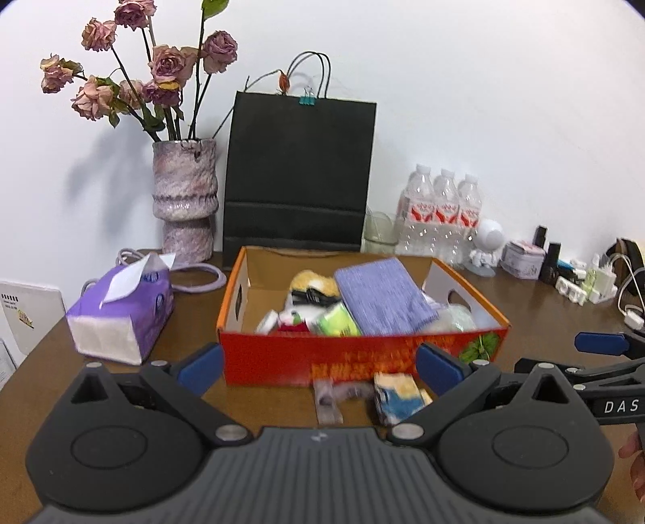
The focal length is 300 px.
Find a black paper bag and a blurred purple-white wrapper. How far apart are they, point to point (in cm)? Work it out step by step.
Black paper bag: pixel (298, 173), depth: about 50.4 cm
Blurred purple-white wrapper: pixel (328, 397), depth: about 28.0 cm
Gap across the image: about 29.7 cm
Depth gap = 50.4 - 28.0 = 22.4 cm
Distance = sqrt(gap across the image^2 + depth gap^2) = sqrt(29.7^2 + 22.4^2) = 37.2 cm
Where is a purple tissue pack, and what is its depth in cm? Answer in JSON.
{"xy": [120, 311], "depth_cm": 26.5}
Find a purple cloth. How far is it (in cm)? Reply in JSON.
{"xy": [383, 298], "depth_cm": 36.9}
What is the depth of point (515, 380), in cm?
8.0
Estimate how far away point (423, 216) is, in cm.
60.7
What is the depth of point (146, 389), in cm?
7.7
